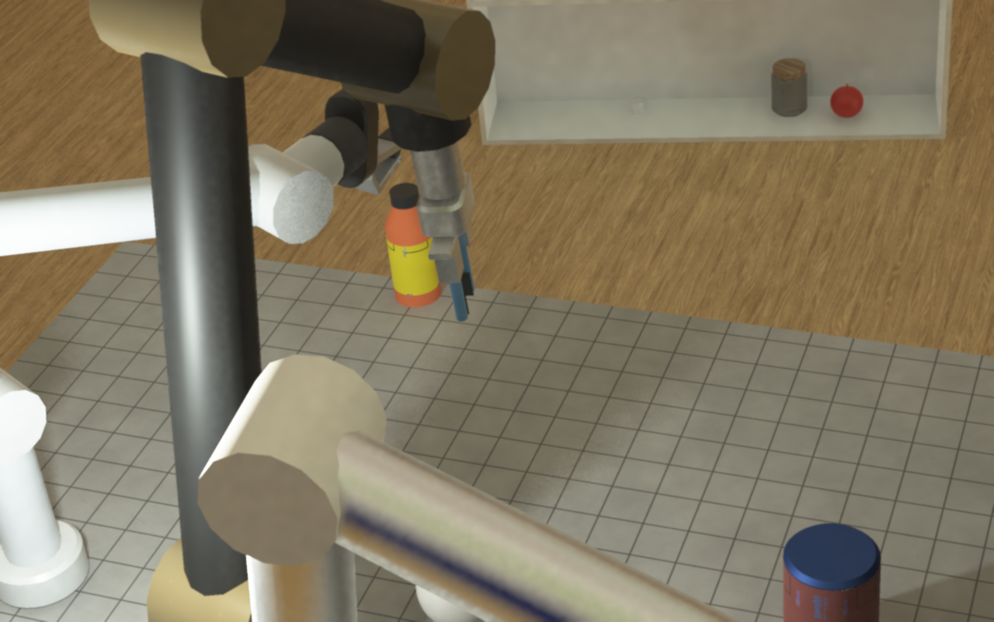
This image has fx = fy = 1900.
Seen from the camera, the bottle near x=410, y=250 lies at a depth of 1.93 m.
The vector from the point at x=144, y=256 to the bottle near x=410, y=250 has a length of 0.34 m.
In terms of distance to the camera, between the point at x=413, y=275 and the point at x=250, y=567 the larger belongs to the point at x=413, y=275.
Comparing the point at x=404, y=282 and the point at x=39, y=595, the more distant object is the point at x=404, y=282.
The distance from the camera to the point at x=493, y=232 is 3.41 m.
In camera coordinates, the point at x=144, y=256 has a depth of 2.10 m.
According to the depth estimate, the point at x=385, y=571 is 1.65 m from the camera.
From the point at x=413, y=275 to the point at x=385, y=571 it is 0.40 m.
